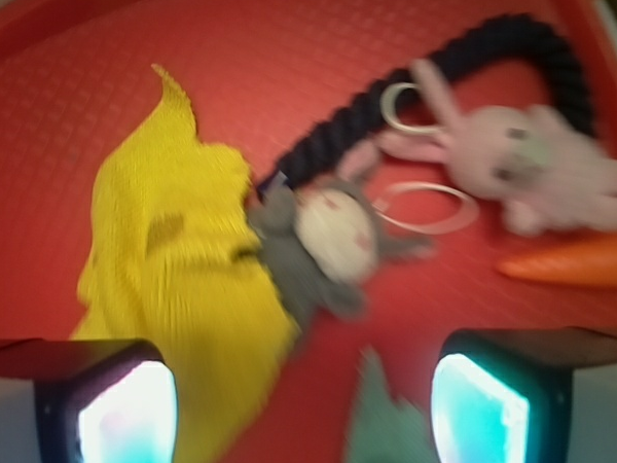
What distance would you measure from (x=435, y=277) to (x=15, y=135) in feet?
0.774

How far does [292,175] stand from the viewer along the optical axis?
161 millimetres

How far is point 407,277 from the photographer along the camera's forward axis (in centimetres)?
16.8

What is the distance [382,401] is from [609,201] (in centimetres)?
13.7

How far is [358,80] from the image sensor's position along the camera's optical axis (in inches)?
7.15

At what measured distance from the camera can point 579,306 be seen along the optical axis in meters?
0.174

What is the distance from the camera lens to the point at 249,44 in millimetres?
177

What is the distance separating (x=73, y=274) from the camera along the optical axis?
0.543ft

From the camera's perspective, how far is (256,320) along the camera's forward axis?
154 millimetres

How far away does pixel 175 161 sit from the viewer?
0.546 ft

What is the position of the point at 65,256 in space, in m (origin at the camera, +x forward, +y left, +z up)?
(0.166, 0.127, -0.013)

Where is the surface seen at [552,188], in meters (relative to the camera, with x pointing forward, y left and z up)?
(0.148, -0.108, 0.019)

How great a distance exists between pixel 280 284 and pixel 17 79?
186 millimetres

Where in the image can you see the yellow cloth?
(172, 256)
